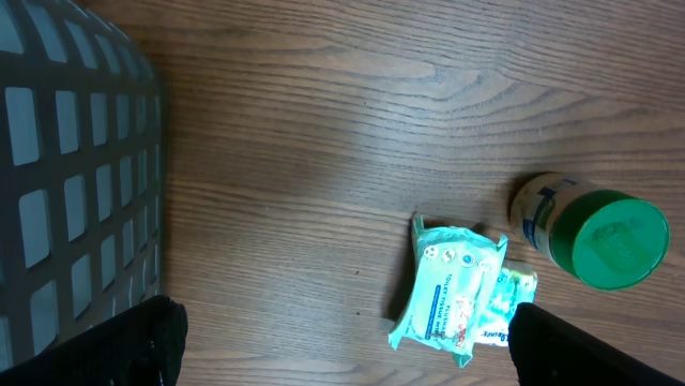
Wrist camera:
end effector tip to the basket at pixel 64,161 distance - 0.121 m.
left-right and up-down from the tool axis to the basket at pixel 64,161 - 0.106 m left, then 0.026 m up.
